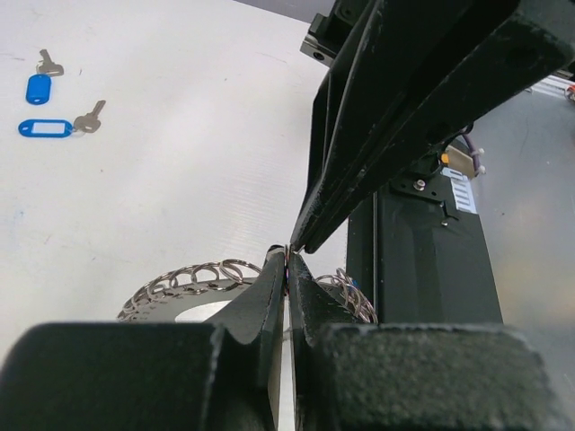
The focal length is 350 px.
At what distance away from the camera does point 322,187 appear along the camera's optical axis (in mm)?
145

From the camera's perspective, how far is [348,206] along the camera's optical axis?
0.15 metres

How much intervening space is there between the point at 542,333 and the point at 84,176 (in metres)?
0.48

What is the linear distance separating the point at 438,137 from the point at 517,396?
0.355 ft

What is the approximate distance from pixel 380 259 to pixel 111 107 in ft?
1.13

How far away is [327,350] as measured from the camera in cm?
3.8

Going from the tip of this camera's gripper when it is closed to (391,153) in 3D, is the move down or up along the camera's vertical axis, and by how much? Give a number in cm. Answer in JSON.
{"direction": "up", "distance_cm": 4.2}

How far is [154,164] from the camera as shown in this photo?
36.9cm

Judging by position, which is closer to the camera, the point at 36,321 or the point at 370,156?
the point at 370,156

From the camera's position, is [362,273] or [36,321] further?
[362,273]

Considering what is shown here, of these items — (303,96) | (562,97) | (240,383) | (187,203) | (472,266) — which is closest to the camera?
(240,383)

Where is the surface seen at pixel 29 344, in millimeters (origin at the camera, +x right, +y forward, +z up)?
(-24, 33, -12)

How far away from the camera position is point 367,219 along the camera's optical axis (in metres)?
0.40

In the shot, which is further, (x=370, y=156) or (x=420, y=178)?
(x=420, y=178)

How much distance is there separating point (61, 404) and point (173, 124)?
1.357 ft

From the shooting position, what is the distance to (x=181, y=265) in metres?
0.31

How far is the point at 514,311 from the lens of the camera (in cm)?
36.3

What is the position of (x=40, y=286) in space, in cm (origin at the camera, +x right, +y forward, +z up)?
(-19.7, 27.6, -5.2)

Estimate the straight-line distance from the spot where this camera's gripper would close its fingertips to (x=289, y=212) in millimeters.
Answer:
226

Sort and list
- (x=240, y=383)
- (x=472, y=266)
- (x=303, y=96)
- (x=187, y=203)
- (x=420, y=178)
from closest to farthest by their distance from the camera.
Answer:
1. (x=240, y=383)
2. (x=187, y=203)
3. (x=472, y=266)
4. (x=420, y=178)
5. (x=303, y=96)

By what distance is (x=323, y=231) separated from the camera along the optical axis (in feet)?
0.52

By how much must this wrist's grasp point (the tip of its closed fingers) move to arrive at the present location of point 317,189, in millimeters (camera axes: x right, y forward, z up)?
(14, 4, 31)

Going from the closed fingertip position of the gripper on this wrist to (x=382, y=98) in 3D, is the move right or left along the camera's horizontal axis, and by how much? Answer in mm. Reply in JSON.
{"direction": "right", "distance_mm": 33}

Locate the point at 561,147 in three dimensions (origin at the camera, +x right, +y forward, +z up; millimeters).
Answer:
(436, 559, 118)

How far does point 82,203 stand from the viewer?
325 mm

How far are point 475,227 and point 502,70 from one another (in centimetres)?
35.9

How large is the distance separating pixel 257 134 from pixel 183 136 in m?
0.09
